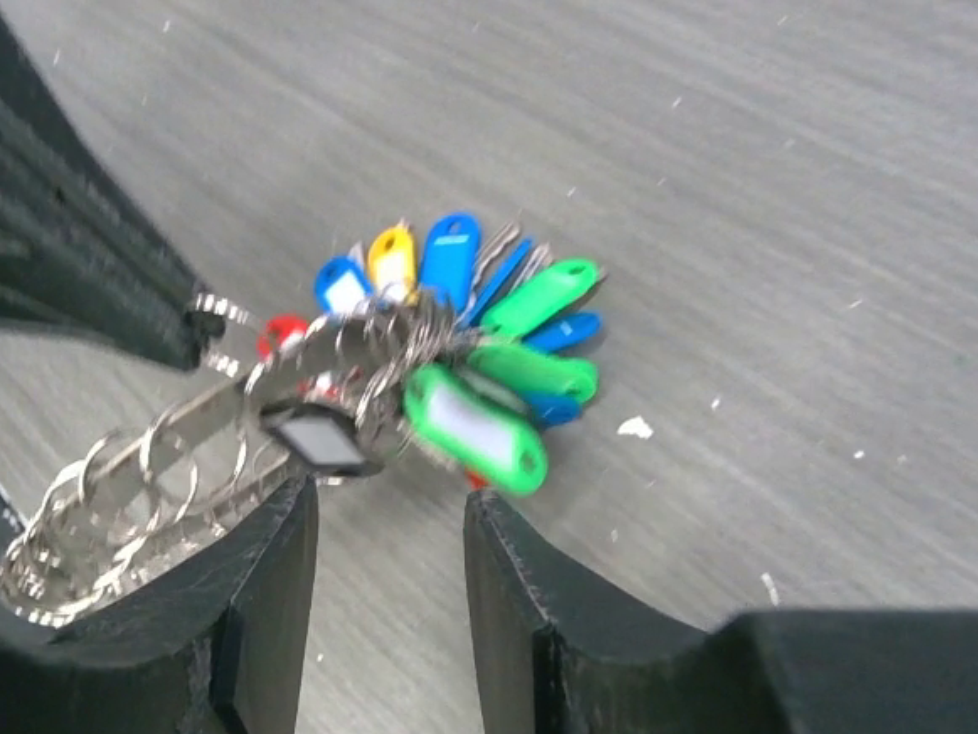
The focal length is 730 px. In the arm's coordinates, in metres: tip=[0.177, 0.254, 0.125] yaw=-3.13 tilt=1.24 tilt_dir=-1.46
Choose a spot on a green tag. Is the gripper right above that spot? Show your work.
Green tag: pixel (462, 425)
Spot straight below the gripper: (488, 573)
Gap right in the image ~ 0.012 m (as if seen from straight overhead; perspective puts the point's pixel left of the landing spot)
Gap up in the image ~ 0.023 m
Image right, in the arm's axes = (cos(yaw), sin(yaw)) = (cos(-3.13), sin(-3.13)) = (-1.000, -0.012)
Image up, in the arm's axes = (-sin(yaw), cos(yaw)) = (0.012, -1.000)
Move = gap right * image right + gap up * image up = 0.012 * (-1.000, -0.012) + 0.023 * (0.012, -1.000) = (-0.012, -0.023) m
Goal = tip + move = (0.177, 0.254) + (-0.012, -0.023) = (0.165, 0.231) m
Length of the move = sqrt((-0.012)**2 + (-0.023)**2) = 0.026 m
Lined up (within 0.02 m)? 0.026 >= 0.02, so no
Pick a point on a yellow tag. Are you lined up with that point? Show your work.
Yellow tag: pixel (393, 248)
Spot straight below the gripper: (488, 573)
Gap right in the image ~ -0.029 m
Gap up in the image ~ 0.124 m
Image right, in the arm's axes = (cos(yaw), sin(yaw)) = (cos(-3.13), sin(-3.13)) = (-1.000, -0.012)
Image up, in the arm's axes = (-sin(yaw), cos(yaw)) = (0.012, -1.000)
Move = gap right * image right + gap up * image up = -0.029 * (-1.000, -0.012) + 0.124 * (0.012, -1.000) = (0.030, -0.124) m
Goal = tip + move = (0.177, 0.254) + (0.030, -0.124) = (0.207, 0.130) m
Length of the move = sqrt(0.030**2 + (-0.124)**2) = 0.128 m
Lined up (within 0.02 m)? 0.128 >= 0.02, so no
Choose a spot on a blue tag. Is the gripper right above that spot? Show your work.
Blue tag: pixel (453, 239)
Spot straight below the gripper: (488, 573)
Gap right in the image ~ -0.004 m
Gap up in the image ~ 0.123 m
Image right, in the arm's axes = (cos(yaw), sin(yaw)) = (cos(-3.13), sin(-3.13)) = (-1.000, -0.012)
Image up, in the arm's axes = (-sin(yaw), cos(yaw)) = (0.012, -1.000)
Move = gap right * image right + gap up * image up = -0.004 * (-1.000, -0.012) + 0.123 * (0.012, -1.000) = (0.005, -0.123) m
Goal = tip + move = (0.177, 0.254) + (0.005, -0.123) = (0.182, 0.131) m
Length of the move = sqrt(0.005**2 + (-0.123)**2) = 0.123 m
Lined up (within 0.02 m)? 0.123 >= 0.02, so no
